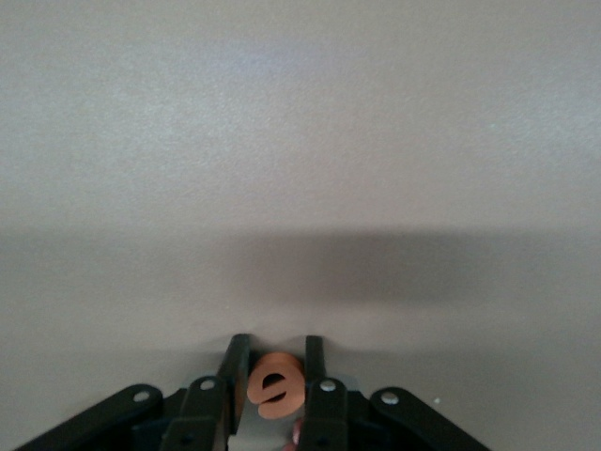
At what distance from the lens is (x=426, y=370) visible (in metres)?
0.159

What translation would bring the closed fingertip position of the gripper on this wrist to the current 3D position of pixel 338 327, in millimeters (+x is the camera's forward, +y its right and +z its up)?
(-6, 26, 16)

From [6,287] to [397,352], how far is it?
0.572ft

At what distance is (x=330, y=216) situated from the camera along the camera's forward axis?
153mm

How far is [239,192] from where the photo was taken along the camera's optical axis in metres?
0.153

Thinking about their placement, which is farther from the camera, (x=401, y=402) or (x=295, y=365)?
(x=295, y=365)

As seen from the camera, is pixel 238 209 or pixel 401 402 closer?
pixel 401 402

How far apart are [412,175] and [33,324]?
17.8 cm

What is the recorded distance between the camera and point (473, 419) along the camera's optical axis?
16.1 cm

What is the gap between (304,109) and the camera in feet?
0.491

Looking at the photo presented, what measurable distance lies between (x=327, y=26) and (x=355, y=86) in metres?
0.027

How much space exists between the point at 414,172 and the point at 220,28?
0.325ft

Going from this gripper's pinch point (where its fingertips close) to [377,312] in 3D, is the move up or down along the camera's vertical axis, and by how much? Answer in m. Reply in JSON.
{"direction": "up", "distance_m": 0.023}

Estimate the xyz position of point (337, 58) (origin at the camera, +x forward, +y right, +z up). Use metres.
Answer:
(0.148, 0.014, 0.069)

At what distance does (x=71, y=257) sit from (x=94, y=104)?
0.217ft

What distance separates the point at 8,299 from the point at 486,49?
230mm

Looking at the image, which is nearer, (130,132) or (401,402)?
(401,402)

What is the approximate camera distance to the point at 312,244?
155 mm

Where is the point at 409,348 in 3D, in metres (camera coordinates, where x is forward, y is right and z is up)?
(0.158, 0.047, -0.053)

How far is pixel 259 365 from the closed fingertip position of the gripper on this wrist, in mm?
14

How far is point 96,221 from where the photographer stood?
155 mm

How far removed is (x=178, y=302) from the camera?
158mm

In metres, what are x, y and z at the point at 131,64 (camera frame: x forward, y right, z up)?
(0.149, -0.071, 0.067)

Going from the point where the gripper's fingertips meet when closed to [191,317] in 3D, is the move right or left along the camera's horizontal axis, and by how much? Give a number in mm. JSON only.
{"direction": "left", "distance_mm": 38}

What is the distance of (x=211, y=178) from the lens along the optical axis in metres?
0.153
